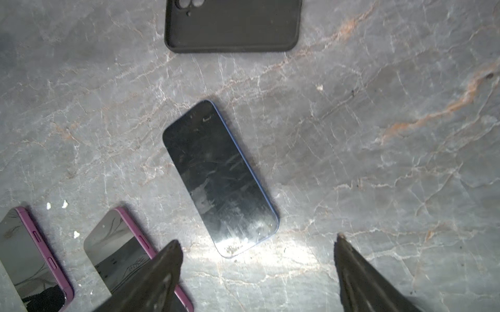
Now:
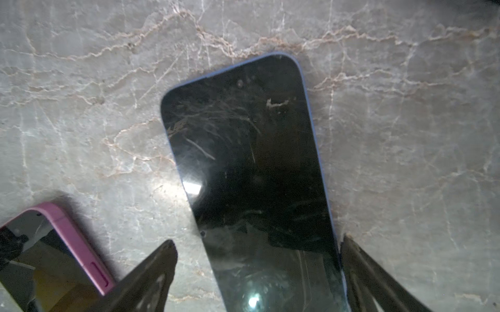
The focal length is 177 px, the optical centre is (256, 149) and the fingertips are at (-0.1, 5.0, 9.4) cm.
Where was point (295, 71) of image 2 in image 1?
[211, 104]
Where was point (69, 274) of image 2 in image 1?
[129, 244]
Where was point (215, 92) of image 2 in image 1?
[182, 123]
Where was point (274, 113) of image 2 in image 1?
[207, 123]
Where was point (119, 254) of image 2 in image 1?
[153, 229]
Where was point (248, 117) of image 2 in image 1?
[197, 128]
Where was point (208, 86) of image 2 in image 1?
[179, 122]
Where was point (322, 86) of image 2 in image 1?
[228, 106]
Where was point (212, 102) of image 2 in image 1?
[182, 128]
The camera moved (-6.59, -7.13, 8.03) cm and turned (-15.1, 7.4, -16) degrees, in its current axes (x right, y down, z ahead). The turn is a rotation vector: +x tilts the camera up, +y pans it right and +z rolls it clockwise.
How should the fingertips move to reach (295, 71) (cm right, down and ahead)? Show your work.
In image 1: (211, 104)
Lens distortion: small
Without the rotation = (211, 104) rotated by (15.1, -7.4, 16) degrees = (203, 30)
Parallax in x = 203 - 295 = -92 px
Pixels from centre = 203 - 256 = -53 px
Depth = (focal length * move right - pixels from centre * move ahead) / parallax = (177 * (-6.59) - (-53) * 8.03) / (-92) = (-1166.43 - (-425.59)) / (-92) = -740.84 / (-92) = 8.1 cm
Right of the camera ≈ 1.8 cm
Down from the camera ≈ -3.3 cm
From the fingertips = (right, down, depth) - fingertips = (1.8, -3.3, 8.1) - (-0.1, 5.0, 9.4) = (1.9, -8.3, -1.3) cm
If I closed now, would that point be between the fingertips? no
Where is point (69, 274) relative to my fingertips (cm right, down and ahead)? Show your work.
In image 1: (129, 244)
Lens distortion: small
Without the rotation = (129, 244) rotated by (15.1, -7.4, 16) degrees = (87, 156)
Parallax in y = 156 - 274 = -118 px
Pixels from centre = 156 - 149 = 7 px
Depth = (focal length * move down - pixels from centre * move ahead) / parallax = (177 * (-7.13) - 7 * 8.03) / (-118) = (-1262.01 - 56.21) / (-118) = -1318.22 / (-118) = 11.2 cm
Right of the camera ≈ -11.9 cm
Down from the camera ≈ 7.4 cm
From the fingertips = (right, down, depth) - fingertips = (-11.9, 7.4, 11.2) - (-0.1, 5.0, 9.4) = (-11.8, 2.4, 1.8) cm
If I closed now, would that point be between the fingertips? no
